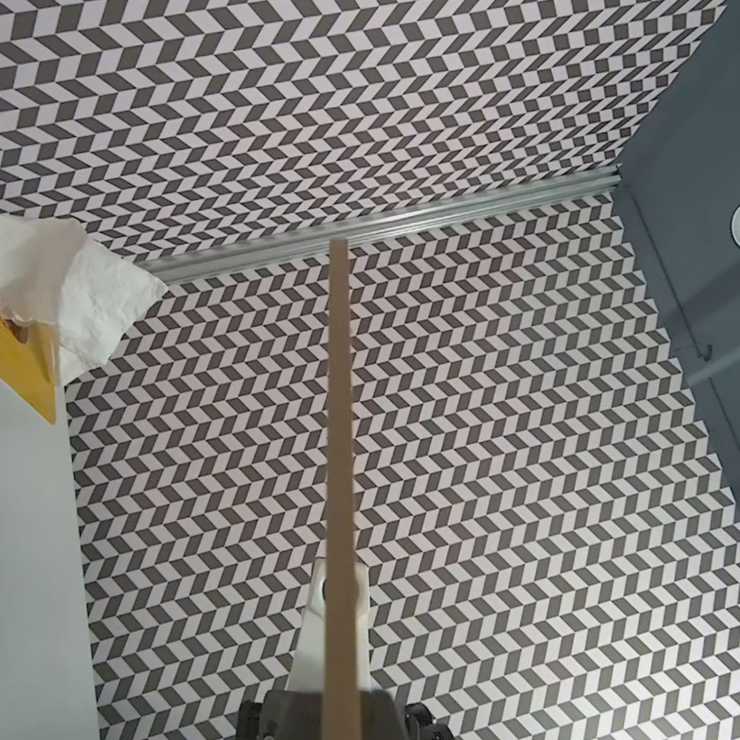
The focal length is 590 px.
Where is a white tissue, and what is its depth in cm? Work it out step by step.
Location: (53, 277)
Opposite edges: (5, 317), (87, 236)
Size in pixels = √((87 − 5)² + (317 − 236)²) = 115 px
Actual size ≈ 8.7 cm
Distance = focal length × actual size ÷ size in pixels = 590 × 8.7 ÷ 115 = 44.6 cm
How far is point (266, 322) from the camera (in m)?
0.943
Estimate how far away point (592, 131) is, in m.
0.954
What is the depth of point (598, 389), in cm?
95.6
